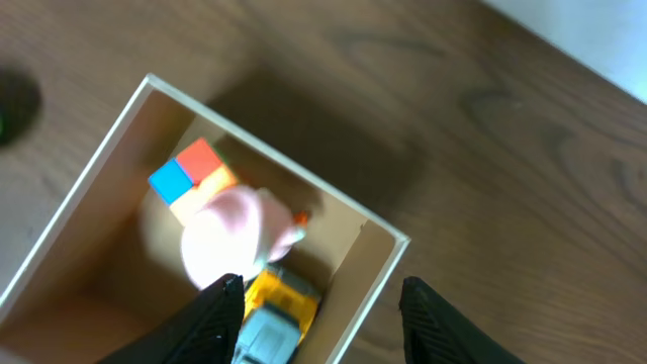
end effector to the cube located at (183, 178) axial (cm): 13.3
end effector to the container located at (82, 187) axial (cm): 9.3
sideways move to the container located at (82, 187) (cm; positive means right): -13.5
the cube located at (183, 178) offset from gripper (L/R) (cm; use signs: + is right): -9.5
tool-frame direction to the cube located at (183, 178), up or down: down
